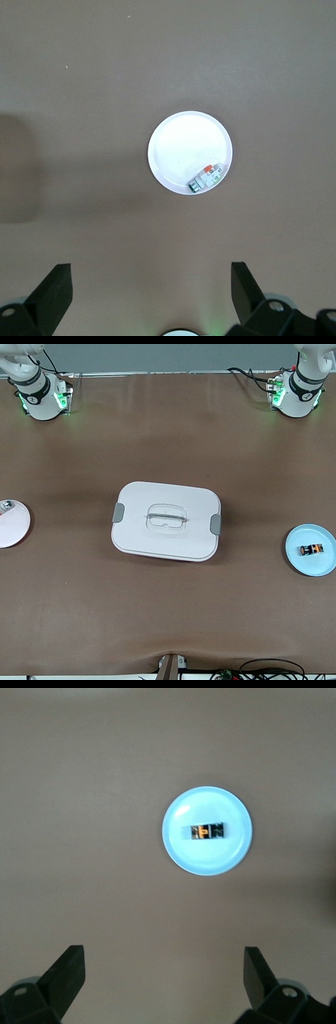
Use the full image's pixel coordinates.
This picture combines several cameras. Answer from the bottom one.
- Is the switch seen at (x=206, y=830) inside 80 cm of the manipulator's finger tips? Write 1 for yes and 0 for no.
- 1
